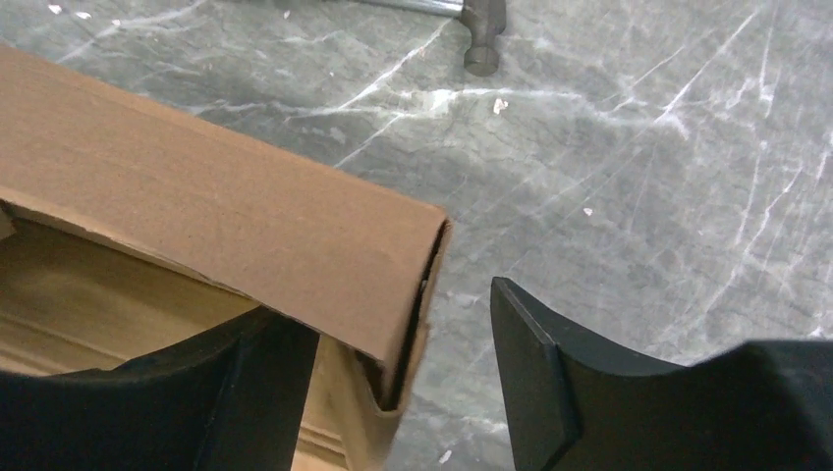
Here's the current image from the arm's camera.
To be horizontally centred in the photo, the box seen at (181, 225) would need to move right.
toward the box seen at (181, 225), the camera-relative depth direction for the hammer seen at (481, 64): closer
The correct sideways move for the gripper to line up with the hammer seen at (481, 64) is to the right.
